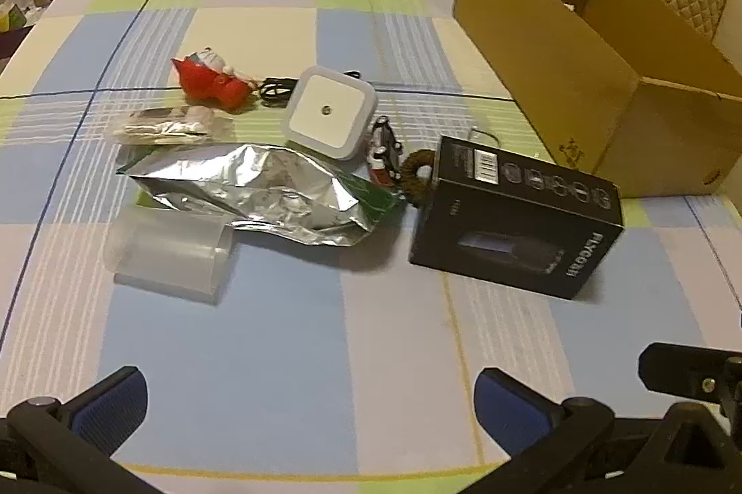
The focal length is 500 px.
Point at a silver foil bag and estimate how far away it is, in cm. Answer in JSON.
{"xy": [282, 191], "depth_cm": 32.0}
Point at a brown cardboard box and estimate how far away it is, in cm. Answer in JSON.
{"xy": [626, 93], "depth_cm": 30.4}
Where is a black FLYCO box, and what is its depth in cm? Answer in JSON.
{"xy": [499, 215], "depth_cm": 28.2}
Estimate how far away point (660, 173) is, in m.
0.372
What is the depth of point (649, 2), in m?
0.451
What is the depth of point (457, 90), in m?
0.472
